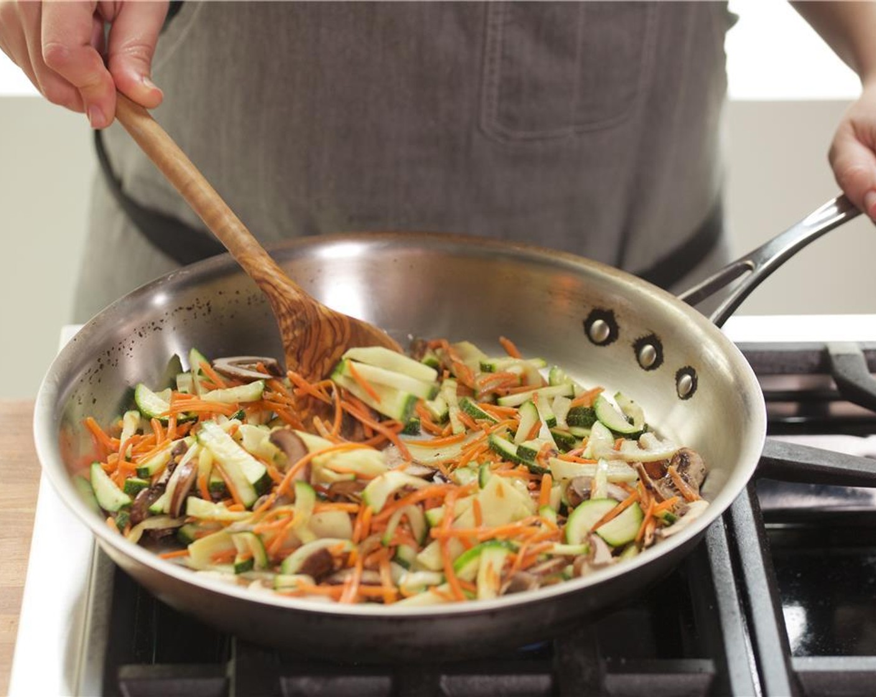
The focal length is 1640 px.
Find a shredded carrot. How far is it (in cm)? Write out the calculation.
Position in the image: (447, 548)
Endpoints: (448, 493), (457, 600)
Apparent size = sqrt((457 - 448)^2 + (600 - 493)^2) = 107 px
Real size: about 4.0 cm
Depth = focal length * real size / apparent size = 1640 * 4.0 / 107 = 61.3 cm
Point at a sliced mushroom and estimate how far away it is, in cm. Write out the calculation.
Position in the image: (247, 366)
Endpoints: (213, 366), (282, 368)
Apparent size = sqrt((282 - 213)^2 + (368 - 366)^2) = 69 px
Real size: about 3.1 cm
Depth = focal length * real size / apparent size = 1640 * 3.1 / 69 = 73.7 cm
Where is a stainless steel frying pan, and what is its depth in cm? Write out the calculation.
Position in the image: (451, 308)
Endpoints: (40, 443), (745, 369)
Apparent size = sqrt((745 - 40)^2 + (443 - 369)^2) = 709 px
Real size: about 31.6 cm
Depth = focal length * real size / apparent size = 1640 * 31.6 / 709 = 73.1 cm
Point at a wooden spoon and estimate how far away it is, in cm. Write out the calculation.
Position in the image: (284, 296)
Endpoints: (118, 94), (339, 357)
Apparent size = sqrt((339 - 118)^2 + (357 - 94)^2) = 344 px
Real size: about 14.8 cm
Depth = focal length * real size / apparent size = 1640 * 14.8 / 344 = 70.6 cm
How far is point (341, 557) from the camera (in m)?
0.612
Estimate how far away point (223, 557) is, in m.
0.624
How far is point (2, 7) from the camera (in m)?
0.707
